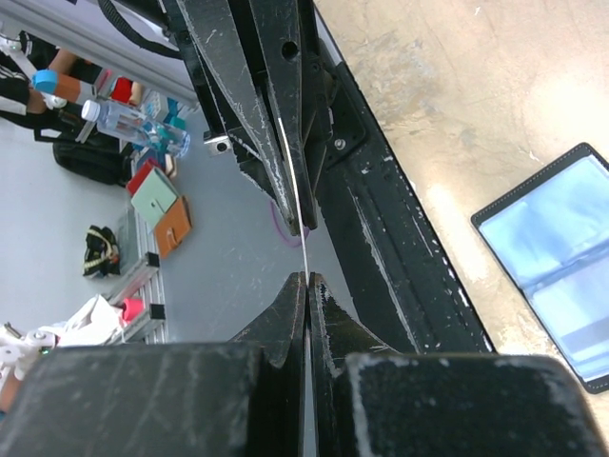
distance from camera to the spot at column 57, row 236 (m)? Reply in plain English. About 2.387 meters from the camera.
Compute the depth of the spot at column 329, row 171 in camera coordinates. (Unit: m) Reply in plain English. 0.463 meters, roughly.
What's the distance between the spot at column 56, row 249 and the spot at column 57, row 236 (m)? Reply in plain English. approx 0.096 meters
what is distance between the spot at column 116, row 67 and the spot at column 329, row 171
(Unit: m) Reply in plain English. Roughly 0.454 meters.
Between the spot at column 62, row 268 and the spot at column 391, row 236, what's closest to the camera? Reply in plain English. Going with the spot at column 391, row 236.
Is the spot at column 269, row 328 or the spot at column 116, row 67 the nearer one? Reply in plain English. the spot at column 269, row 328
